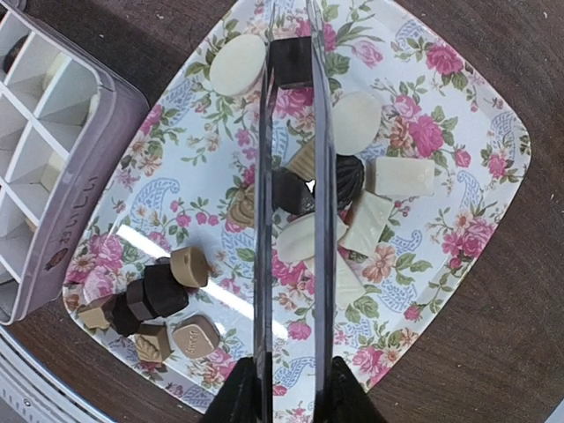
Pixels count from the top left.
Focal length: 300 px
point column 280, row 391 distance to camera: 18.7 cm.
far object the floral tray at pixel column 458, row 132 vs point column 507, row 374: Point column 507, row 374.
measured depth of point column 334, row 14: 16.0 cm.
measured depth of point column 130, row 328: 16.1 cm.
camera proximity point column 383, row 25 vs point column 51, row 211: Point column 51, row 211.
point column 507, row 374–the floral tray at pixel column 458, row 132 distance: 23.0 cm.
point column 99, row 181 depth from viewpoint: 15.7 cm.
